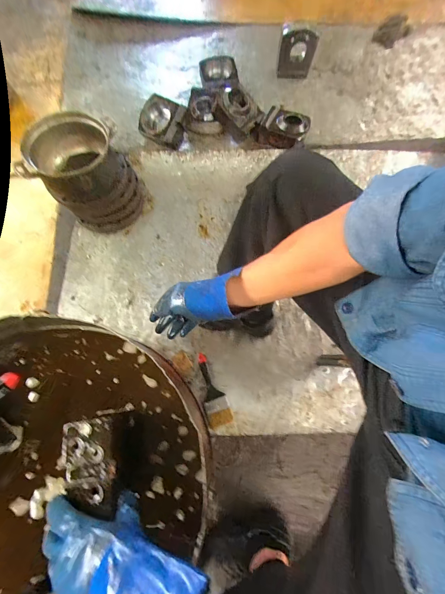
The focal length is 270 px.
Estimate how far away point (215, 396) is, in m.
0.76
